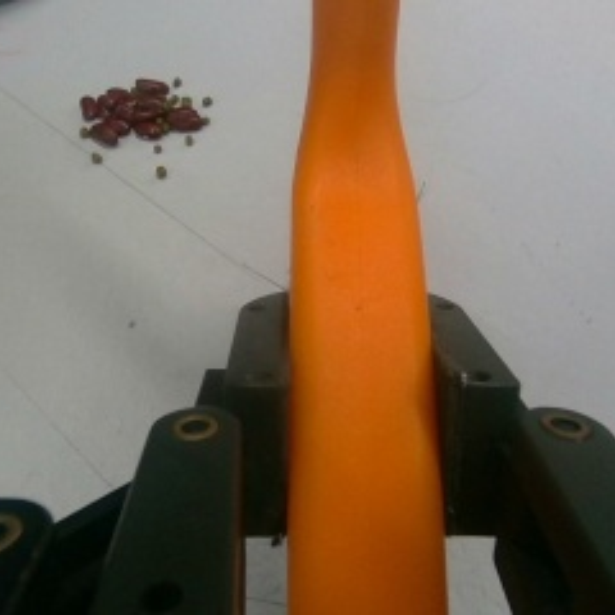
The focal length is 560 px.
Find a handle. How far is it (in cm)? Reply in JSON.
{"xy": [357, 193], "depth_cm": 10.2}
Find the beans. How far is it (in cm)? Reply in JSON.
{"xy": [139, 108], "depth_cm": 27.6}
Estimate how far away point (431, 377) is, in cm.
8.4
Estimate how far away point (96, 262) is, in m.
0.233
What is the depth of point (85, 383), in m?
0.204
